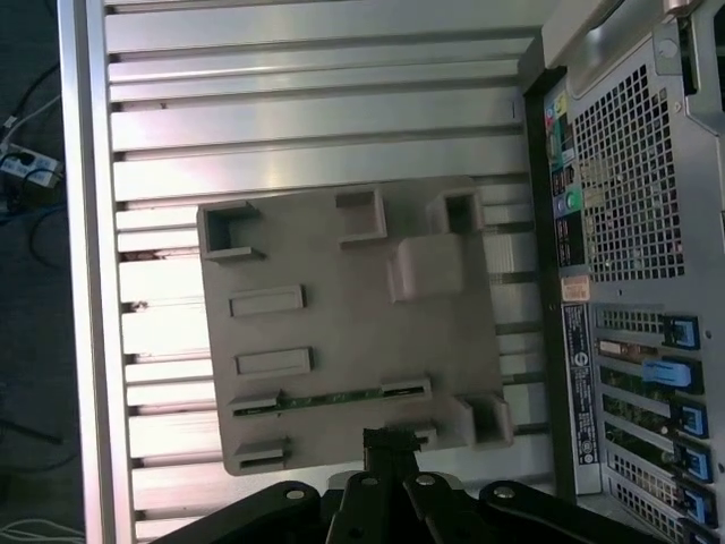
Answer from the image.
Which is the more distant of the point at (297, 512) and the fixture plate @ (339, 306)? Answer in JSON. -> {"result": "fixture plate @ (339, 306)"}
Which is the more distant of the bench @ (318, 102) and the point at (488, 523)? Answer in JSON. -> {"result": "bench @ (318, 102)"}
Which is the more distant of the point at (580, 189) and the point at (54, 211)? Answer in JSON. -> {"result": "point at (54, 211)"}
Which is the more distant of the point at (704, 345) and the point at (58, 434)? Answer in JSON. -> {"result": "point at (58, 434)"}
